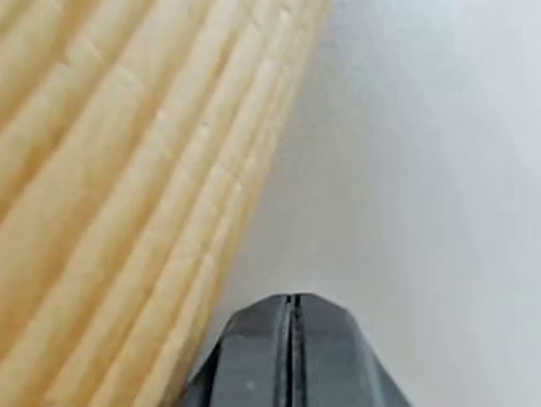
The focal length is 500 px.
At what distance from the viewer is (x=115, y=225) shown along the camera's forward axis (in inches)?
2.71

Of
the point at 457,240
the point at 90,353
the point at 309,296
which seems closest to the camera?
the point at 90,353

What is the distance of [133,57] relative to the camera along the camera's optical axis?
0.246ft

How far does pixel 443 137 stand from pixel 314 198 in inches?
1.61

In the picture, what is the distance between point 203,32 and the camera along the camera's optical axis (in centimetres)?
8.3

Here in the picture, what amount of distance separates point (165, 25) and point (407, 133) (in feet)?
0.199

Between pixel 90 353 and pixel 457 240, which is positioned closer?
pixel 90 353

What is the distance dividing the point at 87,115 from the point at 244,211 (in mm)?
29

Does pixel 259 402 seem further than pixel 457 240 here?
No

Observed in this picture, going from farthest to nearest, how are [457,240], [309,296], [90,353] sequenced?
[457,240] > [309,296] > [90,353]

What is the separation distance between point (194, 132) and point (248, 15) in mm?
23

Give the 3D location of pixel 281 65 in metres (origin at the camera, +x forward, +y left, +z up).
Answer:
(0.096, -0.002, 0.024)

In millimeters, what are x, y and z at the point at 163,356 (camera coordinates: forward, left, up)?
(67, 14, -21)

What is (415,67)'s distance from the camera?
12.4cm

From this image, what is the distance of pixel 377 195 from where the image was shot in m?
0.108

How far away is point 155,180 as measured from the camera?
0.073 meters

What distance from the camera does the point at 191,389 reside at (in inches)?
2.65

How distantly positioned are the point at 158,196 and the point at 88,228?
0.011 meters

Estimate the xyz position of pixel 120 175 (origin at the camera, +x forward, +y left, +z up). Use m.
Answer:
(0.070, 0.020, 0.003)

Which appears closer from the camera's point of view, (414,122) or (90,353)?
(90,353)

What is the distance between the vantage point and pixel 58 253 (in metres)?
0.064

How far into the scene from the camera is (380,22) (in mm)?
124

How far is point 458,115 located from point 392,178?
2.9cm
